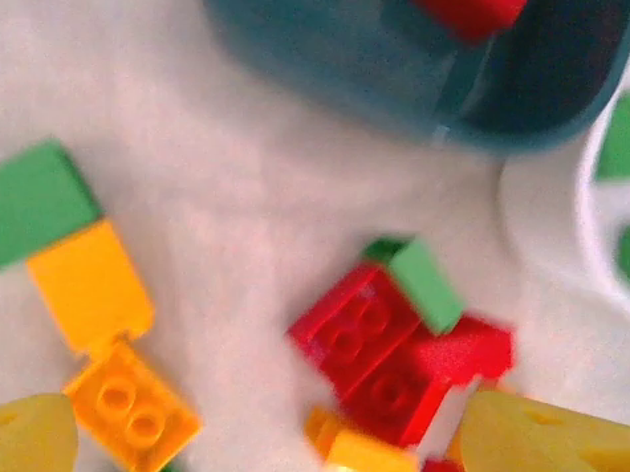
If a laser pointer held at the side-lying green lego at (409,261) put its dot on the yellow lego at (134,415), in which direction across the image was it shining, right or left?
left
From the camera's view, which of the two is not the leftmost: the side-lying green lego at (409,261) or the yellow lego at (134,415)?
the side-lying green lego
